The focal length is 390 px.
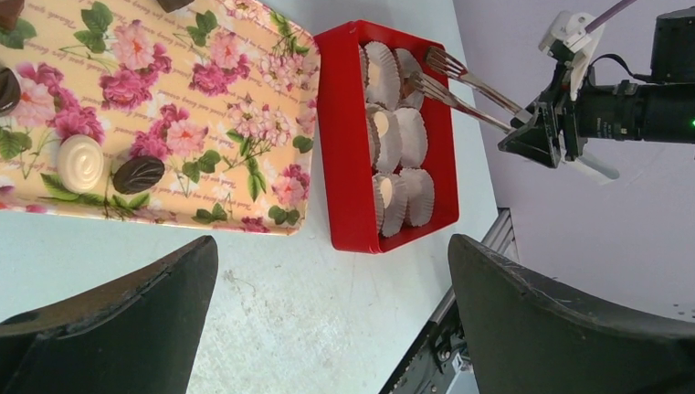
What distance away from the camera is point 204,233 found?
335 millimetres

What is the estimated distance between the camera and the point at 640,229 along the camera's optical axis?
2.471 ft

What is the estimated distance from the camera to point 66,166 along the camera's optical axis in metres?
0.246

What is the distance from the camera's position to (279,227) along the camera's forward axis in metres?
0.389

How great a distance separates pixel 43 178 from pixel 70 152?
2.5 cm

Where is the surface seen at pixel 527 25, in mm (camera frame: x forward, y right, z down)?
(694, 318, -303)

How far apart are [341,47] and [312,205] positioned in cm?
17.0

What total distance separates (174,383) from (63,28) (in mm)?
262

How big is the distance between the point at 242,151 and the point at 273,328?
177mm

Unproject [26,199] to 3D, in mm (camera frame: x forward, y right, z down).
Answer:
(237, -200, 2)

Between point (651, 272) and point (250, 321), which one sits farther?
point (651, 272)

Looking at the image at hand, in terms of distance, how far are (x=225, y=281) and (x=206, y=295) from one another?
226mm

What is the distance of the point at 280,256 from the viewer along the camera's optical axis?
1.307ft

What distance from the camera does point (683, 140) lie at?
0.376 metres

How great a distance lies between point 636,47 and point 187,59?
0.676 metres

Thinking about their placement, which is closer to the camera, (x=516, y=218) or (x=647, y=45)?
(x=647, y=45)

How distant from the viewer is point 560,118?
1.391 ft

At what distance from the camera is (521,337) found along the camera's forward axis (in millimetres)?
92

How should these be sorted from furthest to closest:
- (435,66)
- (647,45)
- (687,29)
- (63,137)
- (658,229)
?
(658,229) > (647,45) > (435,66) > (687,29) > (63,137)

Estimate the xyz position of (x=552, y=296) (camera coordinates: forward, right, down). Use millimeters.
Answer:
(87, 45, 22)

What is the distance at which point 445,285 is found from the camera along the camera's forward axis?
2.180 ft

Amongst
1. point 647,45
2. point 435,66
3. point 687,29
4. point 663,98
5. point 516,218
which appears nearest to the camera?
point 687,29

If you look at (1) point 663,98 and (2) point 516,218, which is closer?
(1) point 663,98
